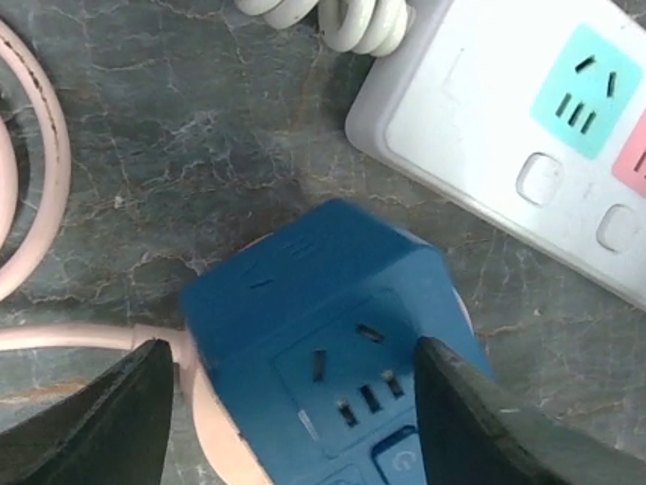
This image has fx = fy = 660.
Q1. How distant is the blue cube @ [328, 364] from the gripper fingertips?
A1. 11mm

